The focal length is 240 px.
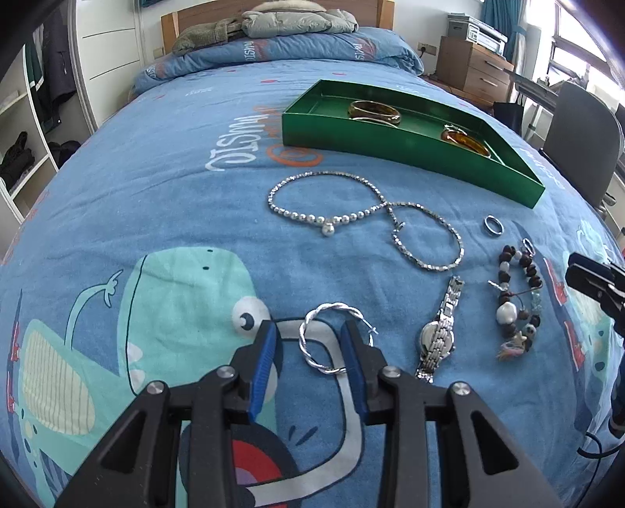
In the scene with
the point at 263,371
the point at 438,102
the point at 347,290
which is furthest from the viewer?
the point at 438,102

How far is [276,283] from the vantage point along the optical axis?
0.439ft

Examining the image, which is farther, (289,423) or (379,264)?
(379,264)

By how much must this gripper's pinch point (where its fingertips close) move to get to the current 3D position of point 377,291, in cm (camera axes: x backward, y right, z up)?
(-0.2, 3.9, 1.9)

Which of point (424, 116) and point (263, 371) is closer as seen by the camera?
point (263, 371)

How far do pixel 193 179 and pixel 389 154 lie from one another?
18.2cm

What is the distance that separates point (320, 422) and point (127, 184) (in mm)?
281

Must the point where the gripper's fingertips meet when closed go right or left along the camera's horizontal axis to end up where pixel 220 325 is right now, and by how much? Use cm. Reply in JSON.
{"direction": "left", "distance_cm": 4.8}

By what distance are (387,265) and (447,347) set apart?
6.2 centimetres

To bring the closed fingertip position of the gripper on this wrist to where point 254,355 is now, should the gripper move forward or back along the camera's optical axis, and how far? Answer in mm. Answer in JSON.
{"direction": "back", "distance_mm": 43}

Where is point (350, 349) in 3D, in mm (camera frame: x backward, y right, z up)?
(-94, 17, -36)

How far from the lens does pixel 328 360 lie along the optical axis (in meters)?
0.113

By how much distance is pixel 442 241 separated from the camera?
0.492 ft

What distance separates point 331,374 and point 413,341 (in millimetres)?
48

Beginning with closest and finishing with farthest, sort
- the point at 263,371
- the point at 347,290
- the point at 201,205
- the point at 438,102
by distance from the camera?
the point at 263,371 → the point at 347,290 → the point at 201,205 → the point at 438,102

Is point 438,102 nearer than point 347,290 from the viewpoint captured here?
No

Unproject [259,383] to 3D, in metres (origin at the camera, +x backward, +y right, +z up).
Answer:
(-0.078, -0.018, -0.043)

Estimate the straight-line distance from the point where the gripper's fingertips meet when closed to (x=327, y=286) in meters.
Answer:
0.024

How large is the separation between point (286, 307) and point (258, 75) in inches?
28.07

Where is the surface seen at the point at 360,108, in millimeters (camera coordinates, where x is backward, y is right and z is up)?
(-291, 74, 226)

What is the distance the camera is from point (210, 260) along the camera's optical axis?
141 mm

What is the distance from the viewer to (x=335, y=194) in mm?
174

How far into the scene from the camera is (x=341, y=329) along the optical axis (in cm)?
11.3

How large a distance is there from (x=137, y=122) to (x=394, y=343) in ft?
1.977

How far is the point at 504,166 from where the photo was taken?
166mm

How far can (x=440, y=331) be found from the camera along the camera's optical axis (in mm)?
116

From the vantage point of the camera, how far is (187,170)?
19.7cm
